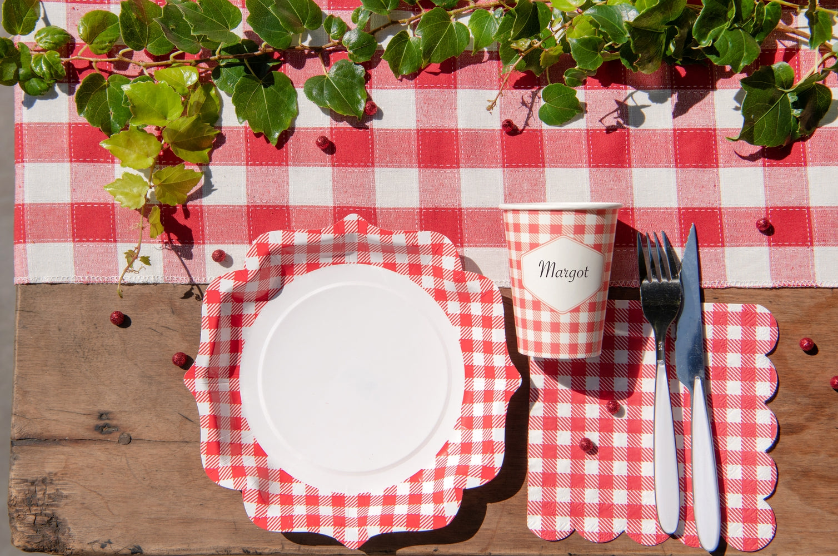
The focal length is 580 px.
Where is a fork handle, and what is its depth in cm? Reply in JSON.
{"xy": [664, 455], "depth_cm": 38.1}
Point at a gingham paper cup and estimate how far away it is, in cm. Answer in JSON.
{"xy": [560, 275], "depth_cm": 35.4}
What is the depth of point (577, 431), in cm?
40.3
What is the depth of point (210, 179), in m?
0.412
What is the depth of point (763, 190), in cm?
40.8
